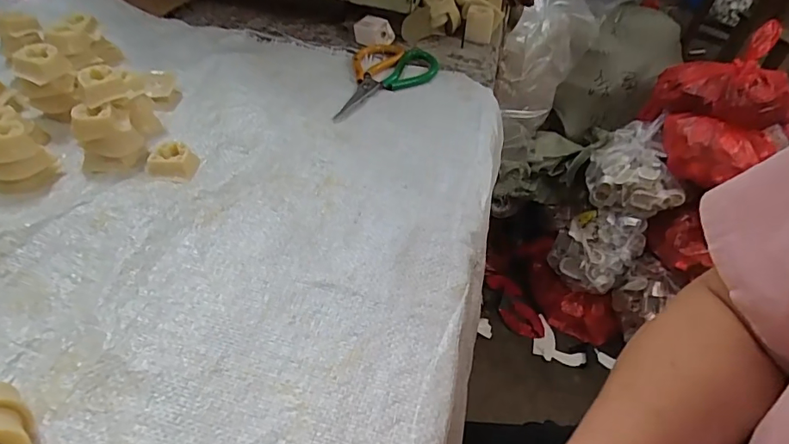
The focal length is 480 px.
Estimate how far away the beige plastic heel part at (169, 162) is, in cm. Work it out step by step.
Edges: (146, 160), (200, 160)
Physical size across the line of sight ≈ 4.6 cm
Size in pixels = 200 − 146 = 54 px
Depth = focal length × physical size / size in pixels = 480 × 4.6 / 54 = 40.9 cm
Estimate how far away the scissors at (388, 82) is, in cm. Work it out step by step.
Edges: (333, 118), (438, 70)
Physical size across the line of sight ≈ 13.5 cm
Size in pixels = √((438 − 333)² + (118 − 70)²) = 115 px
Depth = focal length × physical size / size in pixels = 480 × 13.5 / 115 = 56.3 cm
